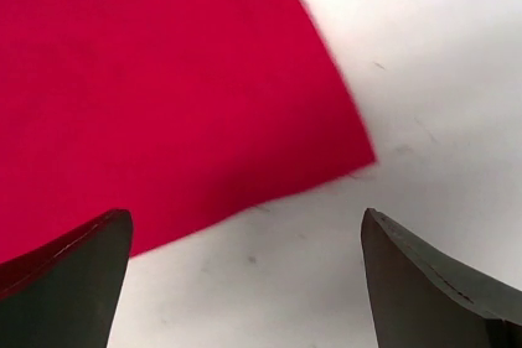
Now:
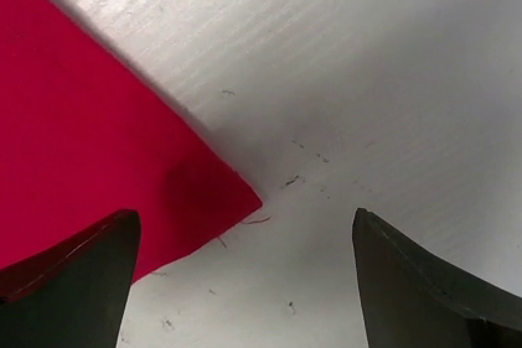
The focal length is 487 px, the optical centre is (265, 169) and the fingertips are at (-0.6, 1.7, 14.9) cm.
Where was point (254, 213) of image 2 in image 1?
[366, 168]
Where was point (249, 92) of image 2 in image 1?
[395, 70]
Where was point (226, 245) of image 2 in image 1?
[335, 192]
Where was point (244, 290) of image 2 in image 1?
[330, 240]
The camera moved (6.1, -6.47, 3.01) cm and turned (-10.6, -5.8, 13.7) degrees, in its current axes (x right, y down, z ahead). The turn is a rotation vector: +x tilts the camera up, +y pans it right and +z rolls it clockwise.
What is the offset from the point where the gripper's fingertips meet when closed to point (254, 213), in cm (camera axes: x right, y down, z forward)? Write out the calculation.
In image 1: (366, 168)
Lens distortion: small
Without the rotation = (366, 168) rotated by (10.6, 5.8, -13.7) degrees = (407, 45)
Disparity in y = 45 − 213 = -168 px
Pixels from centre = 45 − 169 = -124 px
Depth = (focal length × move down − pixels from centre × move ahead) ÷ disparity = (487 × (-6.47) − (-124) × 3.01) ÷ (-168) = (-3150.89 − (-373.24)) ÷ (-168) = -2777.65 ÷ (-168) = 16.5 cm
Right of the camera = (x − centre x) × depth ÷ focal length = (254 − 265) × 16.5 ÷ 487 = -0.4 cm
Down from the camera = (y − centre y) × depth ÷ focal length = (213 − 169) × 16.5 ÷ 487 = 1.5 cm
From the fingertips = (right, down, depth) − fingertips = (-0.4, 1.5, 16.5) − (-0.6, 1.7, 14.9) = (0.2, -0.2, 1.6) cm
Would the fingertips close on that exact spot? maybe
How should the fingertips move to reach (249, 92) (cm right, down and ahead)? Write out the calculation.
In image 1: (395, 70)
Lens distortion: small
Without the rotation = (395, 70) rotated by (10.6, 5.8, -13.7) degrees = (418, -71)
Disparity in x = 418 − 249 = 169 px
Pixels from centre = 418 − 265 = 153 px
Depth = (focal length × move right − pixels from centre × move ahead) ÷ disparity = (487 × 6.1 − 153 × 3.01) ÷ 169 = (2970.7 − 460.53) ÷ 169 = 2510.17 ÷ 169 = 14.9 cm
Right of the camera = (x − centre x) × depth ÷ focal length = (249 − 265) × 14.9 ÷ 487 = -0.5 cm
Down from the camera = (y − centre y) × depth ÷ focal length = (92 − 169) × 14.9 ÷ 487 = -2.4 cm
From the fingertips = (right, down, depth) − fingertips = (-0.5, -2.4, 14.9) − (-0.6, 1.7, 14.9) = (0.1, -4.1, 0.0) cm
Would the fingertips close on that exact spot? no
